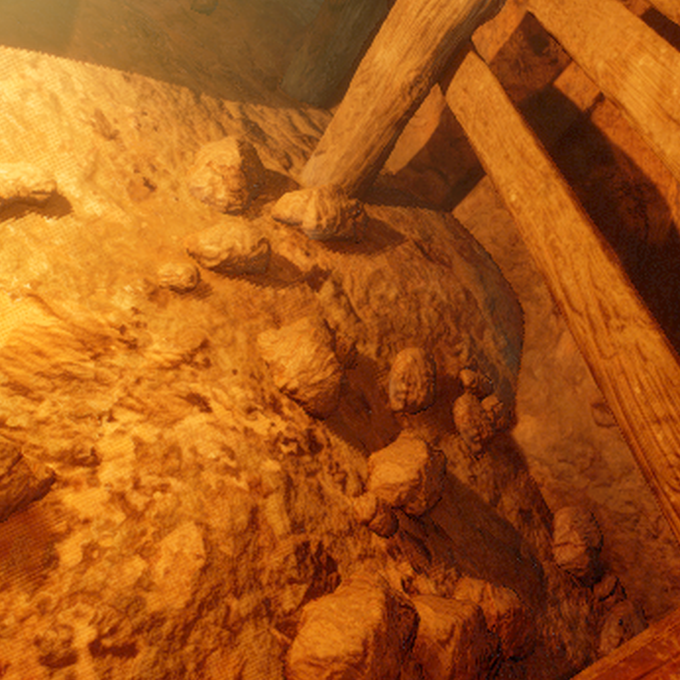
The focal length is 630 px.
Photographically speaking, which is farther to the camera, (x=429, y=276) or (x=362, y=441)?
(x=429, y=276)

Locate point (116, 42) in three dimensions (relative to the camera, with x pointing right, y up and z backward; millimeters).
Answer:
(-1084, 1487, -3193)

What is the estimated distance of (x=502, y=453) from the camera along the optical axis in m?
2.74

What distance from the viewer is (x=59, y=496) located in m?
1.65

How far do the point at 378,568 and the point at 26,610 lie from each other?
917 millimetres

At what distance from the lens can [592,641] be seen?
7.45 feet

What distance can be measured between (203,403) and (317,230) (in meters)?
1.07

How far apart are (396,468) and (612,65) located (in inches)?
60.4

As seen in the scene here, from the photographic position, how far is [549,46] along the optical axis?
3.07 metres

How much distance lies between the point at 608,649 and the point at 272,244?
2.06 metres

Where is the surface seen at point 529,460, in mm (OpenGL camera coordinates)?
(849, -528, -2739)

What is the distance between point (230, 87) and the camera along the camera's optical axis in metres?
3.69

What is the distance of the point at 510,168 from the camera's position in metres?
2.29

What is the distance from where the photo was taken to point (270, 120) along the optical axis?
3.65 metres

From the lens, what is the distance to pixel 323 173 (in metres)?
3.19

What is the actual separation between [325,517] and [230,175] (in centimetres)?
156

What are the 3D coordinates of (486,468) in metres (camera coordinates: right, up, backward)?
(0.62, -0.53, -2.62)

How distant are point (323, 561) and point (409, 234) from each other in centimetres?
183

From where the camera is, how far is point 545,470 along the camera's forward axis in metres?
2.69

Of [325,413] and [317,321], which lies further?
[317,321]

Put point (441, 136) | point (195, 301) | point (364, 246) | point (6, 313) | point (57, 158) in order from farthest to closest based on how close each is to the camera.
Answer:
point (441, 136), point (364, 246), point (57, 158), point (195, 301), point (6, 313)

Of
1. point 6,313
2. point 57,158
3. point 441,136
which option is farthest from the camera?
point 441,136
